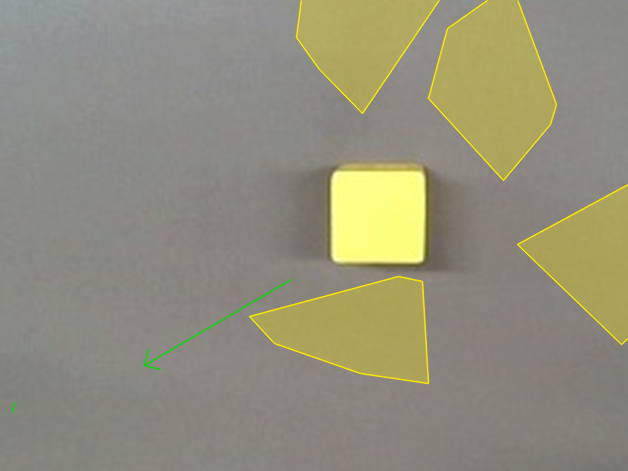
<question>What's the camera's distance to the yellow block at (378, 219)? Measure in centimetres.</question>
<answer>About 53.3 cm.</answer>
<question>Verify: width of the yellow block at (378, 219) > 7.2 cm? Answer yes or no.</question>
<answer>No.</answer>
